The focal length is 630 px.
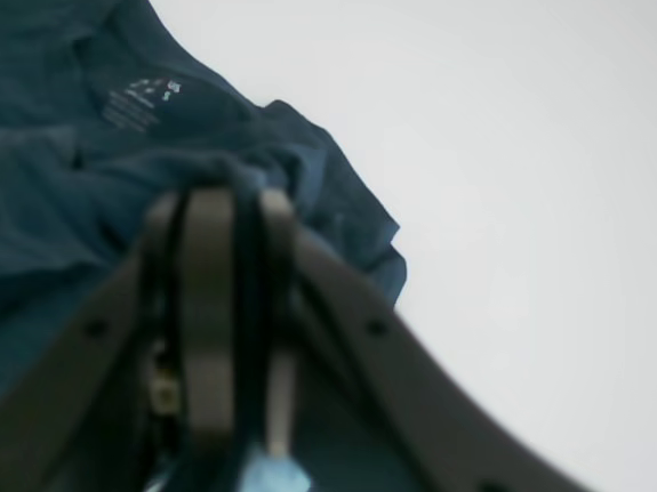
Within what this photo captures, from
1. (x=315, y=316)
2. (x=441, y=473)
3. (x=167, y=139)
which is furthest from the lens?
(x=167, y=139)

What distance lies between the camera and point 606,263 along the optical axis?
15.19 inches

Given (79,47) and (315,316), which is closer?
(315,316)

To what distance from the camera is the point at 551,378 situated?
0.338 metres

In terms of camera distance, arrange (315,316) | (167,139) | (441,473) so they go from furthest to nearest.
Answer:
(167,139) → (315,316) → (441,473)

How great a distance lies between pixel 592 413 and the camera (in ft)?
1.096

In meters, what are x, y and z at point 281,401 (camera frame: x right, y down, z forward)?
(-0.008, 0.025, 0.099)

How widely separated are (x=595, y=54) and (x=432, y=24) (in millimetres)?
122

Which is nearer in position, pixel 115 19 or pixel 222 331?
pixel 222 331

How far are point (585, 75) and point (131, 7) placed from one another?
1.016 ft

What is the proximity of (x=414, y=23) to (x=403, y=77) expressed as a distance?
2.08 inches

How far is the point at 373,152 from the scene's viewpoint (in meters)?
0.382

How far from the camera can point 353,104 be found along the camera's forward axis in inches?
15.62

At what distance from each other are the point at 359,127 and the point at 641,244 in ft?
0.592

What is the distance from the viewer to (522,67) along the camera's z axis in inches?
17.82

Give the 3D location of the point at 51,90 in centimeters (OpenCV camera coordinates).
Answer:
(-15.9, -9.0, 34.5)

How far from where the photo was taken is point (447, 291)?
1.139 ft

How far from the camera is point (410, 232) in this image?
0.360 m

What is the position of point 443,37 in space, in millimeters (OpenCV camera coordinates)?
(76, -142, 449)

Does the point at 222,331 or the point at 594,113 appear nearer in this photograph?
the point at 222,331

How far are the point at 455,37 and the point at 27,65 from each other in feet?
0.925

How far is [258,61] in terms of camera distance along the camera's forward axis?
39.5cm

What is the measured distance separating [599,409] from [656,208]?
0.483ft
